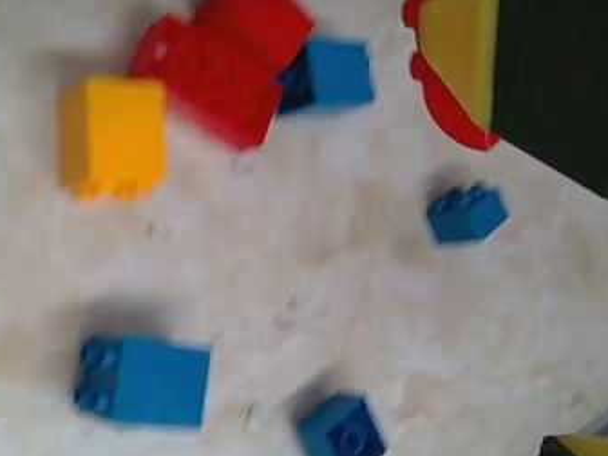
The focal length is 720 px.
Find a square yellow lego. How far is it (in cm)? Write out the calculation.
Location: (113, 142)
Endpoints: (113, 78), (113, 196)
Size in pixels = 196 − 78 = 118 px
Physical size ≈ 4.4 cm
Depth = focal length × physical size / size in pixels = 720 × 4.4 / 118 = 26.8 cm
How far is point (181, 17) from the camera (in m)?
0.326
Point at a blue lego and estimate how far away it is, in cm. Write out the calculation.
Location: (136, 380)
Endpoints: (82, 374), (204, 389)
Size in pixels = √((204 − 82)² + (389 − 374)²) = 123 px
Physical size ≈ 4.7 cm
Depth = focal length × physical size / size in pixels = 720 × 4.7 / 123 = 27.5 cm
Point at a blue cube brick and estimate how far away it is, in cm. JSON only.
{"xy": [342, 440], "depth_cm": 32.2}
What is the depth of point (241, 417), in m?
0.321
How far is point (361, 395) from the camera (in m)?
0.334
